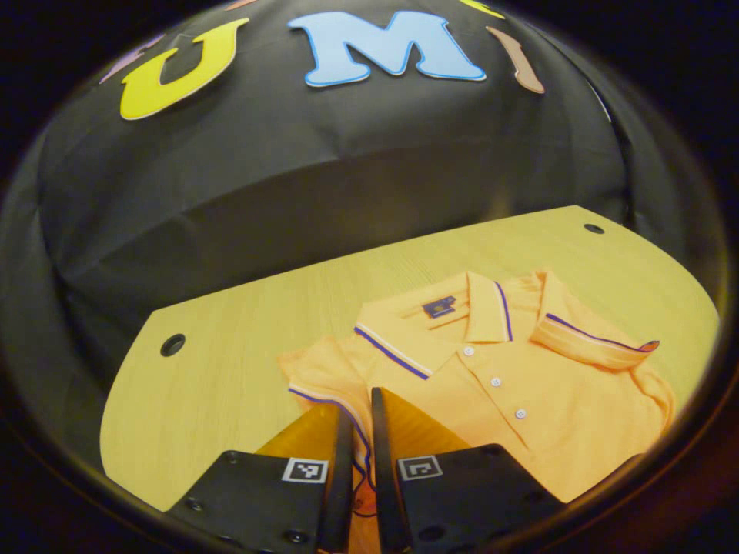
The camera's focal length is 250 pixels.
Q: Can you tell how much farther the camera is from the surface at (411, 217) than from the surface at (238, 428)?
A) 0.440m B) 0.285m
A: B
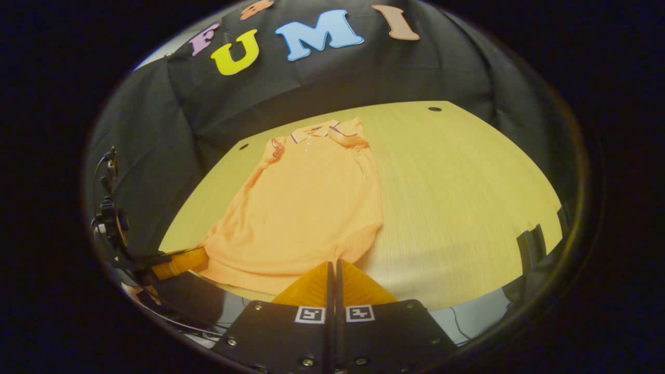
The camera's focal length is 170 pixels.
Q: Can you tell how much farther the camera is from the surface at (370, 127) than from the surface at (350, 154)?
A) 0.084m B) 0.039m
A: A
